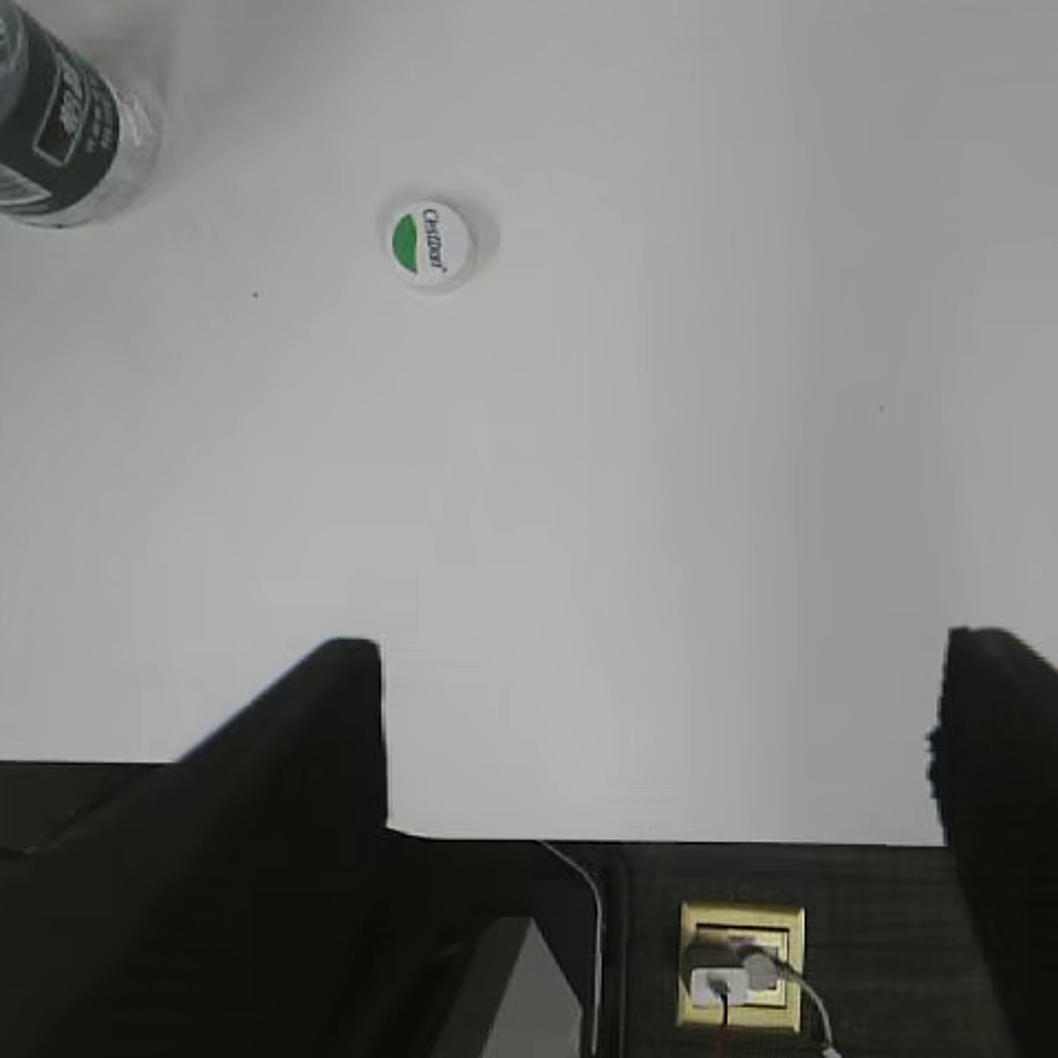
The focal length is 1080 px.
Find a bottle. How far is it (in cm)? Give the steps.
Pixel: (65, 142)
Opposite edges: (65, 47), (65, 225)
Span in pixels = 225 - 47 = 178 px
True span ≈ 6.0 cm
Depth = focal length · true span / span in pixels = 1080 · 6.0 / 178 = 36.4 cm
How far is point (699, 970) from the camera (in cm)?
97.2
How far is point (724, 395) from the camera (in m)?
0.387
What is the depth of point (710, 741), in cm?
38.0
